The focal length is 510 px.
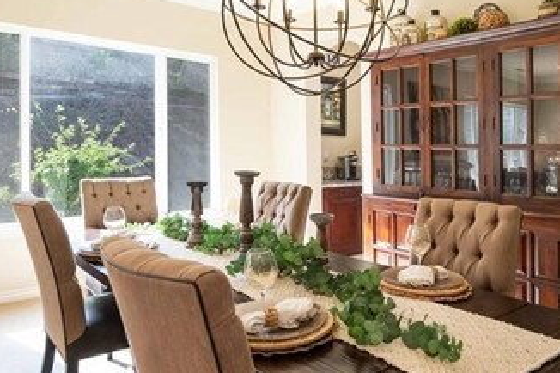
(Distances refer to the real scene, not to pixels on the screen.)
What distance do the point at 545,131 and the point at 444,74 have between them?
0.81 m

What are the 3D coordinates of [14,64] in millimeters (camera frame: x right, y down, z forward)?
(-2154, -995, 4529)

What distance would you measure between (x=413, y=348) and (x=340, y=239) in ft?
15.0

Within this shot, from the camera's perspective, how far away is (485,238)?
200 cm

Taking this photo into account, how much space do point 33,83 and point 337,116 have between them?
3497 mm

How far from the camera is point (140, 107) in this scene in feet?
17.0

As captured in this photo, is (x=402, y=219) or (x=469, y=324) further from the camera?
(x=402, y=219)

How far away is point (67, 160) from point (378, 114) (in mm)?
2785

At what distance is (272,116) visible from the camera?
5809mm

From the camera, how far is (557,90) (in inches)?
108

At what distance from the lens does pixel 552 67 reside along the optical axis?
2784 millimetres

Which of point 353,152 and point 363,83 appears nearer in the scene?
point 363,83

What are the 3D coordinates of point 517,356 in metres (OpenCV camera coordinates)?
(0.61, 0.44, 1.22)

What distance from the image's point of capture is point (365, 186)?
13.9 ft

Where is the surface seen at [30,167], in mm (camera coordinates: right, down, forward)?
(-2084, -148, 4602)

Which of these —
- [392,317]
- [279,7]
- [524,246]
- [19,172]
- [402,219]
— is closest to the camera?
[392,317]

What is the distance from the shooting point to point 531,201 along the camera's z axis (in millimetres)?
2860

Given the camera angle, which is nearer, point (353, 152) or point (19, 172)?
point (19, 172)

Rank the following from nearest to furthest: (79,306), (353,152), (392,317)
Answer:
(392,317)
(79,306)
(353,152)

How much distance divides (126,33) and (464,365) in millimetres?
4554

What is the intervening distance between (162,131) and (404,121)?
8.60ft

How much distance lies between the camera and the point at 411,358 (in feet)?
4.11

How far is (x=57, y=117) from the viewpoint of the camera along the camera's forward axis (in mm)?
4756
